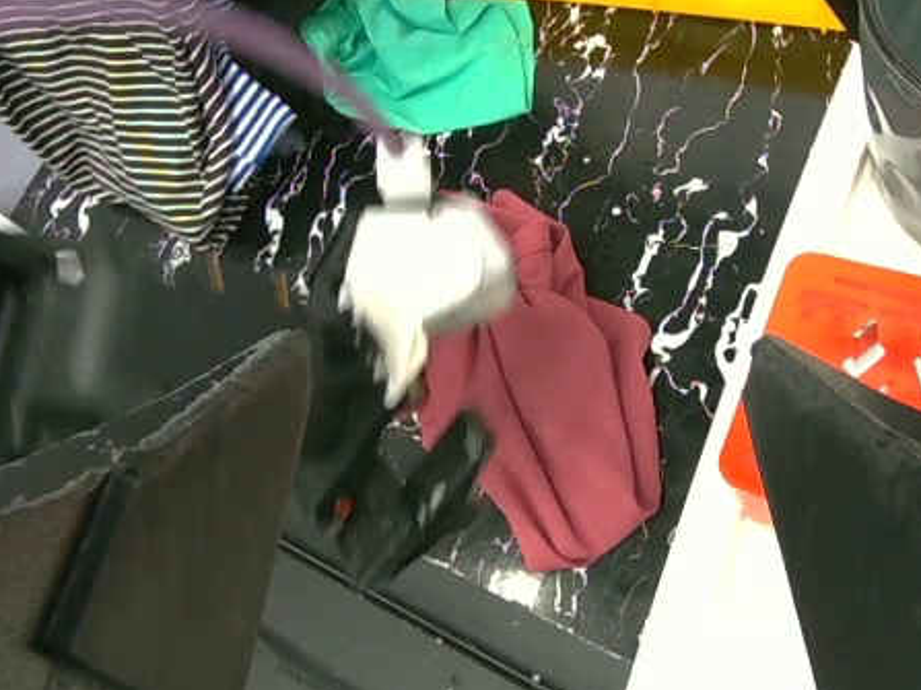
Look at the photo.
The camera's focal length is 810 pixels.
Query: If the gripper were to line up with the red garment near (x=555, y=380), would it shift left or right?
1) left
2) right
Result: 2
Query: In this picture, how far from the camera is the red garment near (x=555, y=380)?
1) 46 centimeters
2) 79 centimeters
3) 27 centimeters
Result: 1
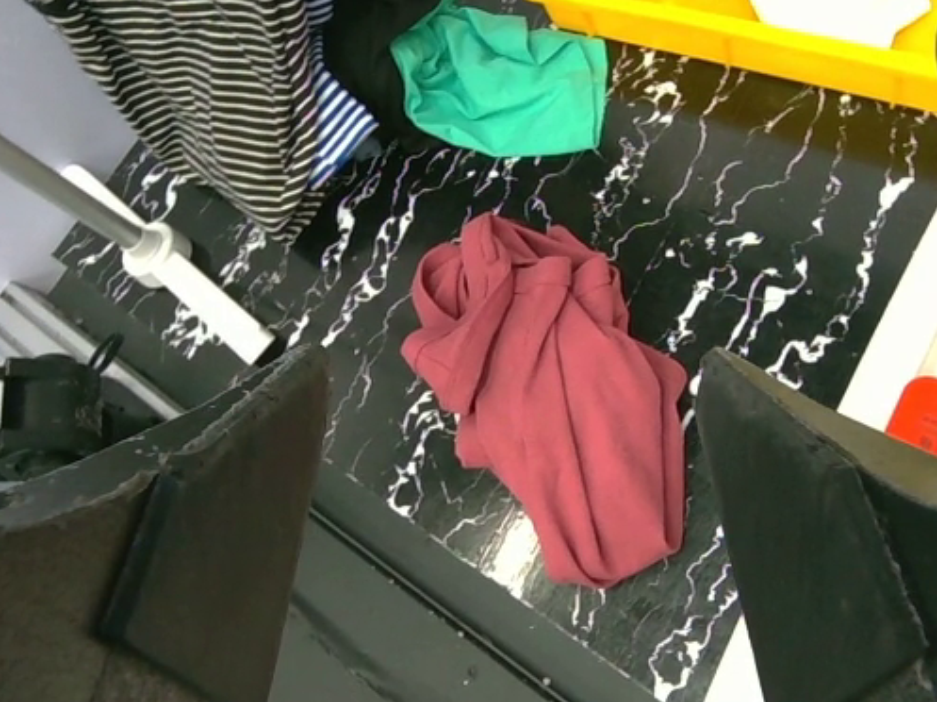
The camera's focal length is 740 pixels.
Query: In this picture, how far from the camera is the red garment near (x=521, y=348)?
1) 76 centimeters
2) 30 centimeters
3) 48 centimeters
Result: 3
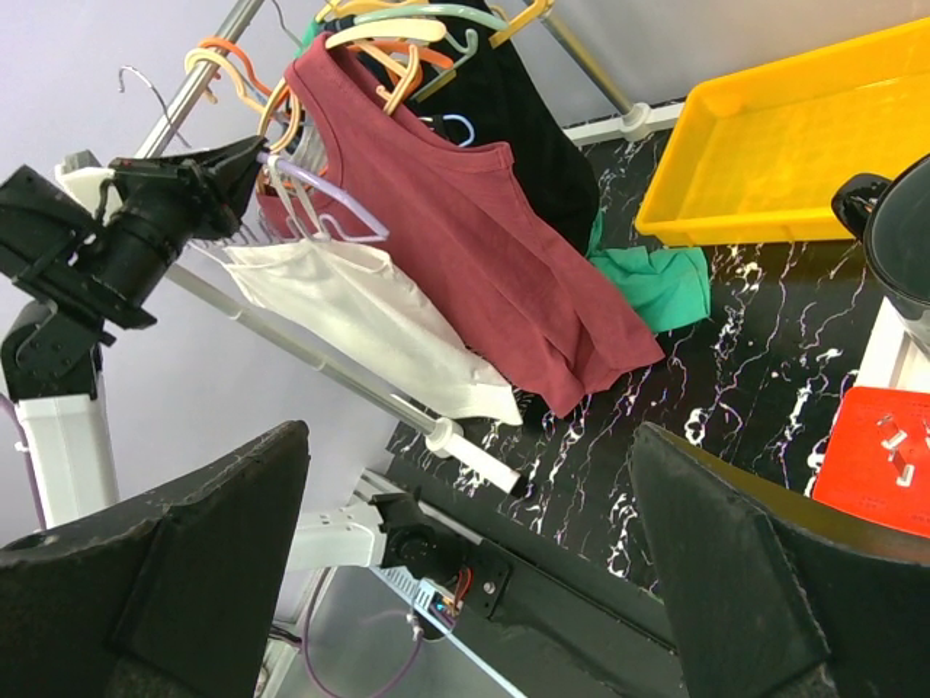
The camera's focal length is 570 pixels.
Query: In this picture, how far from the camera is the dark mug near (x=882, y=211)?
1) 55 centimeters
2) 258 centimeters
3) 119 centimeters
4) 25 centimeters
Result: 4
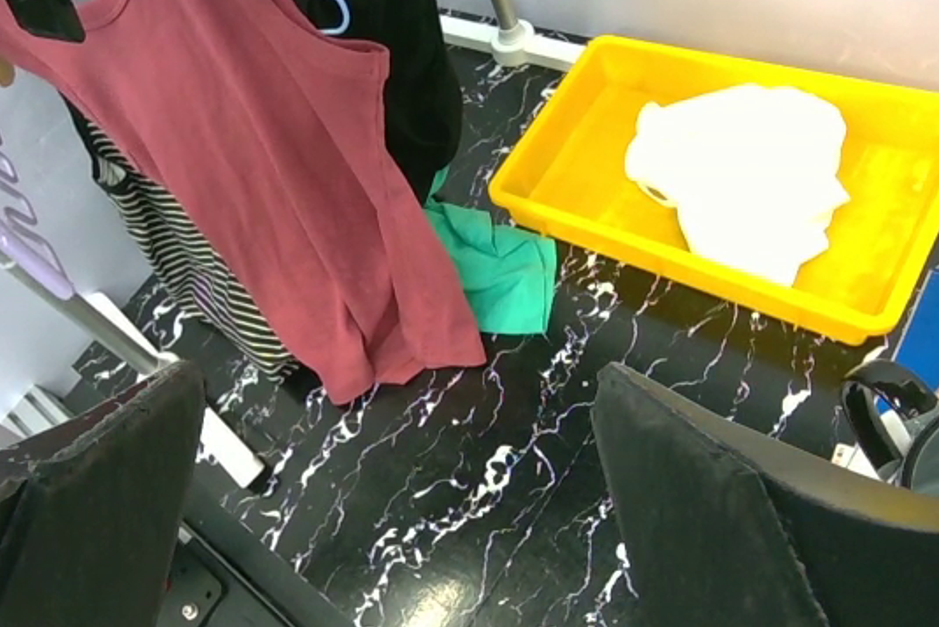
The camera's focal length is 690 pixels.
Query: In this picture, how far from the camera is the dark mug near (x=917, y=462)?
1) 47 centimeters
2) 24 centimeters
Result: 2
